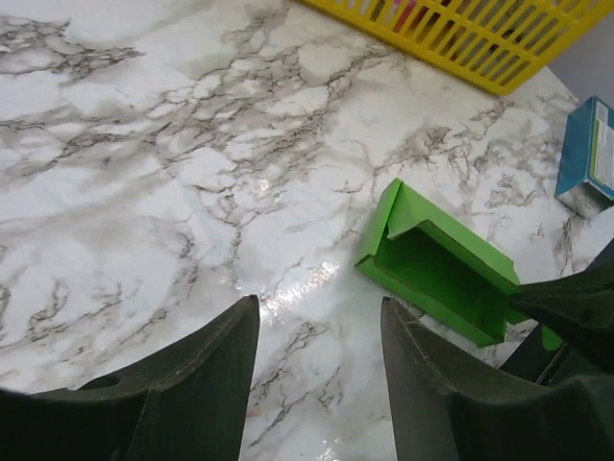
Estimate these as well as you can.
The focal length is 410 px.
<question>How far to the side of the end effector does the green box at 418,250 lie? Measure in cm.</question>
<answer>7.3cm to the right</answer>
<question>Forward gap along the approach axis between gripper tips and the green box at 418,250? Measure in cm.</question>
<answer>13.5cm</answer>
